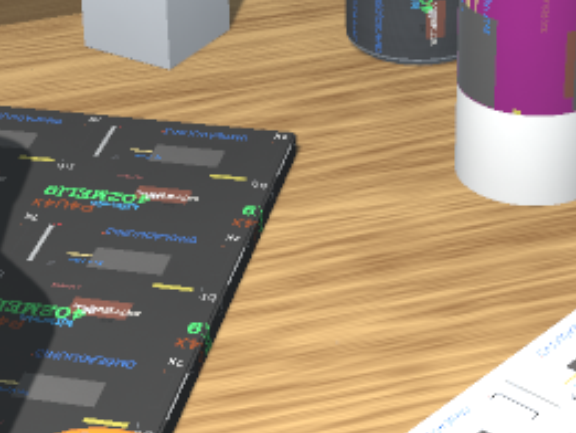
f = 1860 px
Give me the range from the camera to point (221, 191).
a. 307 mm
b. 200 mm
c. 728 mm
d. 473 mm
c
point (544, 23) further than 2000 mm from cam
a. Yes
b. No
b
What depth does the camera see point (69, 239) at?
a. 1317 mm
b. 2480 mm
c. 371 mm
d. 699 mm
d
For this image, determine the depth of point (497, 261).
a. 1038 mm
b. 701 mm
b
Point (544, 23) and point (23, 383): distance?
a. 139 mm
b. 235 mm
b
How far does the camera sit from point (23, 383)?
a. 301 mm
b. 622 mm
b
